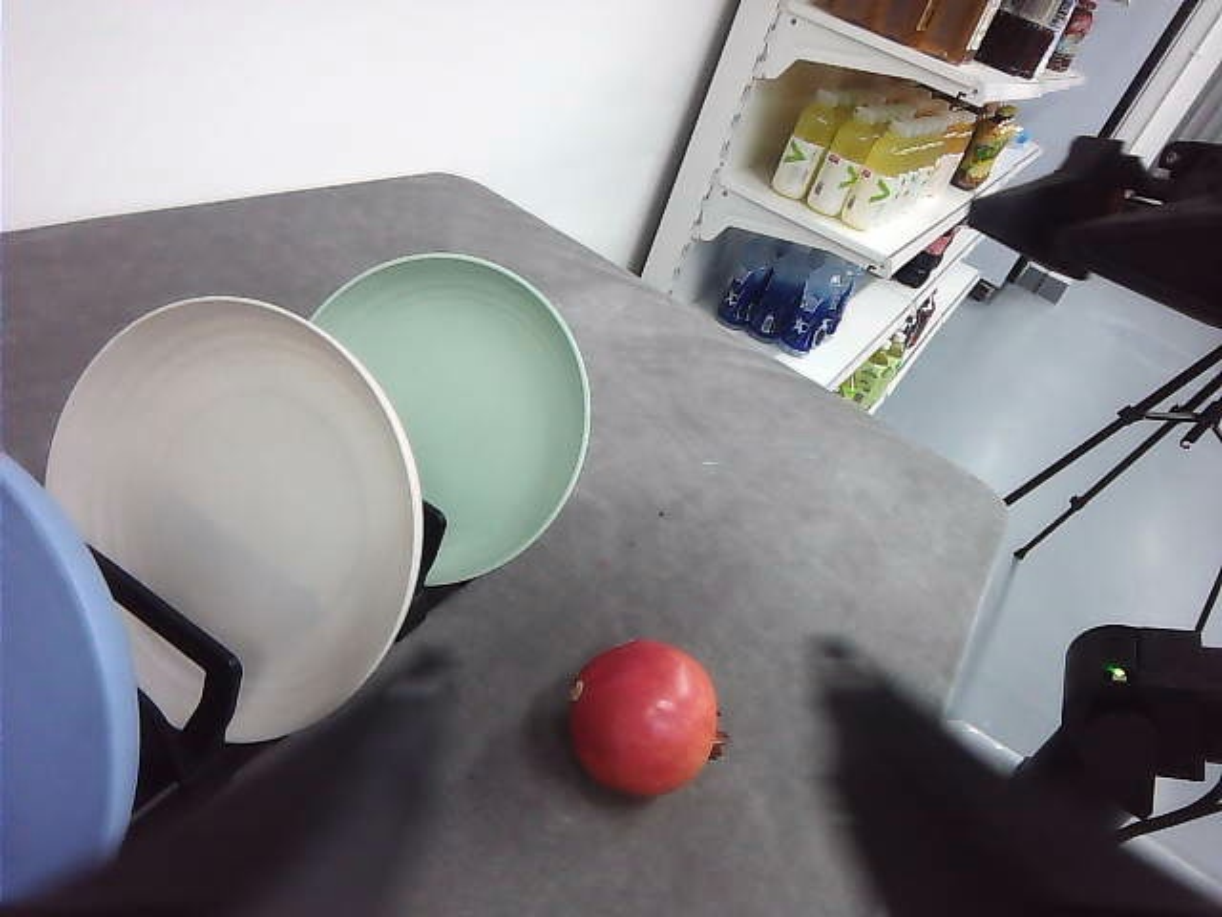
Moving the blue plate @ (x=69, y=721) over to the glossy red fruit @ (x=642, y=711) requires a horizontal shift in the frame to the right.
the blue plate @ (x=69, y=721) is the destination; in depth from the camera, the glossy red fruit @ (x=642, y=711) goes closer
